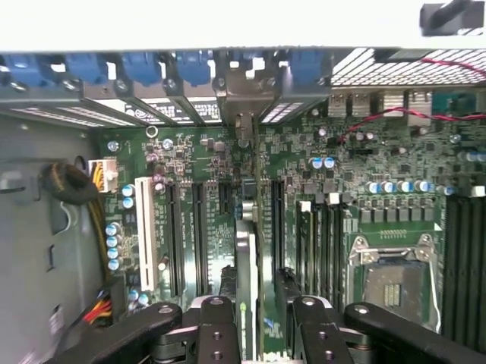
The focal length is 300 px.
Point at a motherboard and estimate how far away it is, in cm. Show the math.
Location: (348, 211)
Opposite edges: (108, 252), (446, 216)
Apparent span = √((446 − 108)² + (252 − 216)²) = 340 px
Real span ≈ 27.2 cm
Depth = focal length × real span / apparent span = 300 × 27.2 / 340 = 24.0 cm
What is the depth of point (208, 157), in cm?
23.2
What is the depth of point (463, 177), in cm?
24.0
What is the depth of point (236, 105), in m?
0.134
